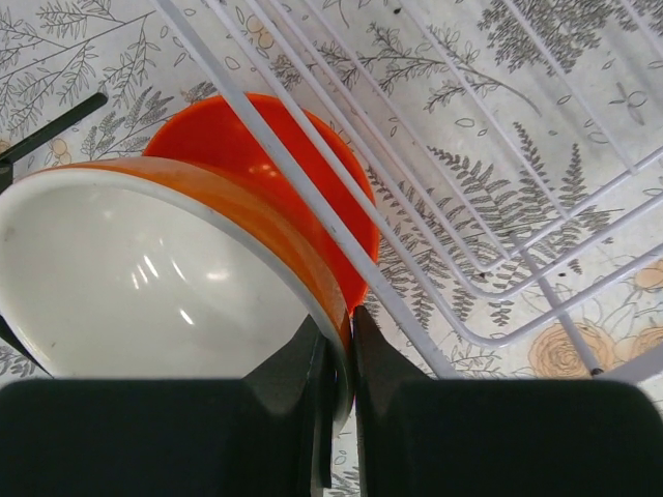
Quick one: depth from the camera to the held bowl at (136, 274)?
14.9 cm or so.
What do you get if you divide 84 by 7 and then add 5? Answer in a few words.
You get 17.
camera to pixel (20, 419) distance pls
Its depth is about 3.4 cm.
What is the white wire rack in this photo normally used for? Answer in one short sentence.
It is normally used to hold dishes or other items, often while they dry.
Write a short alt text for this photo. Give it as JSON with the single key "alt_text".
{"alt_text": "A dark gripper holds a bowl with a white inside and orange outside, above a red-orange bowl and beside a white wire rack on a plant-patterned surface."}
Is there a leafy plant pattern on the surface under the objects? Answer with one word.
Yes
